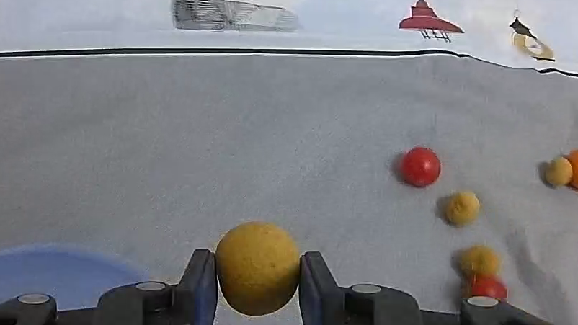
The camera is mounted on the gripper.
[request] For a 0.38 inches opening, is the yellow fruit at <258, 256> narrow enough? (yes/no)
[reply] no
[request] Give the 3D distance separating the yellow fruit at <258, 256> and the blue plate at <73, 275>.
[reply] Roughly 8.0 inches.
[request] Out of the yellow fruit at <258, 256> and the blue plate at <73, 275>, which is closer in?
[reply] The yellow fruit is nearer the lens.
